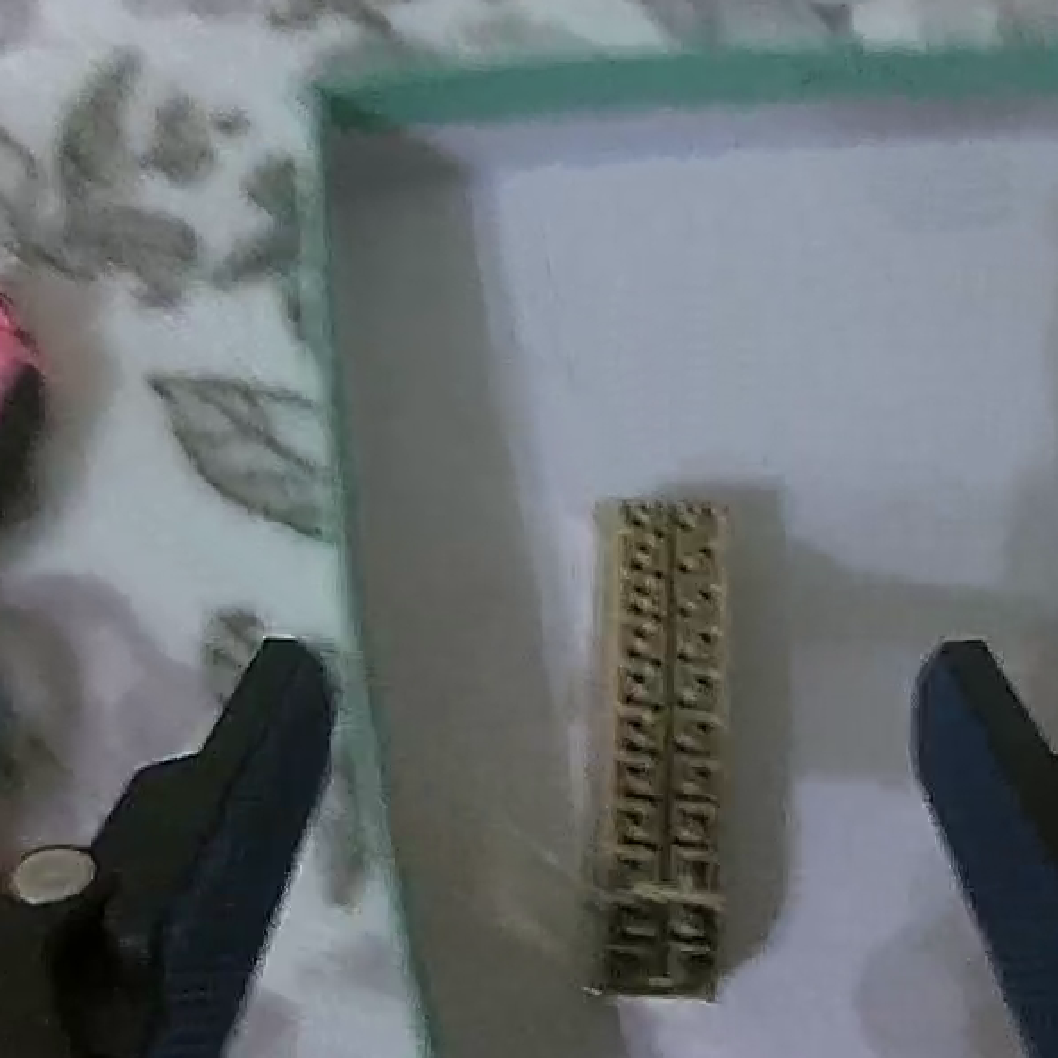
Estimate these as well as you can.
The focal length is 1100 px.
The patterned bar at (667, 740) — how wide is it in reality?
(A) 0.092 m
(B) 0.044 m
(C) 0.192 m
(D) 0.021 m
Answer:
(D) 0.021 m
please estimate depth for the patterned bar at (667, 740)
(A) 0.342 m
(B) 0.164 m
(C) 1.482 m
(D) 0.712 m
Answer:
(B) 0.164 m
